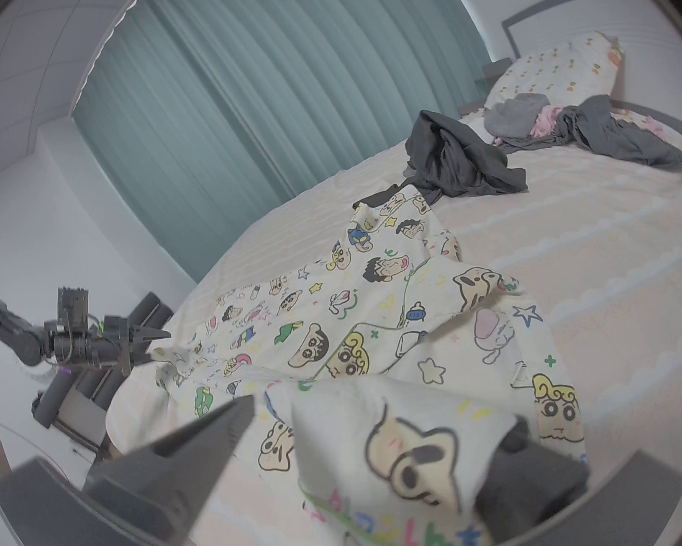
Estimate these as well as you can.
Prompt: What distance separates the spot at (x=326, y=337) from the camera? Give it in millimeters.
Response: 229 millimetres, roughly.

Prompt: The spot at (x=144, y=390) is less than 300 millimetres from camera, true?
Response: nope

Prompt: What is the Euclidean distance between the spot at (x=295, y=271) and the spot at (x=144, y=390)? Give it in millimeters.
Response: 502 millimetres or so.

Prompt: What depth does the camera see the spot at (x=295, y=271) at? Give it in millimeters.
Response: 399 millimetres.

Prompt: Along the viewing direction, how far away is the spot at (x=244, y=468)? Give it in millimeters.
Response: About 129 millimetres from the camera.

